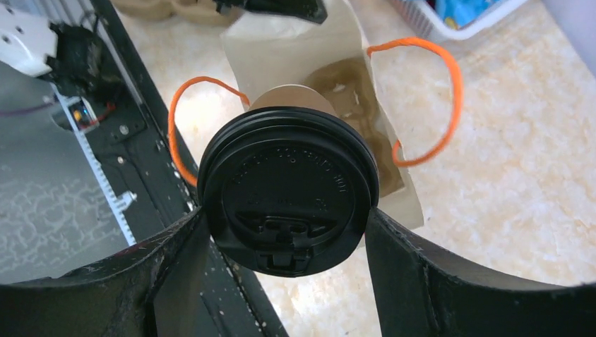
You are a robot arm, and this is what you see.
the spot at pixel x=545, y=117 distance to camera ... 0.54 meters
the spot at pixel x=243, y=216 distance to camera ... 0.14 meters
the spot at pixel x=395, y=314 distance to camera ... 0.10 meters
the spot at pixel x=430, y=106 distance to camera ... 0.54 meters
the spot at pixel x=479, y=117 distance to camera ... 0.54 meters
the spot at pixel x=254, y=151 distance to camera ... 0.13 meters
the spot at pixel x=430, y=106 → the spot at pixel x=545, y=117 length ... 0.21 meters
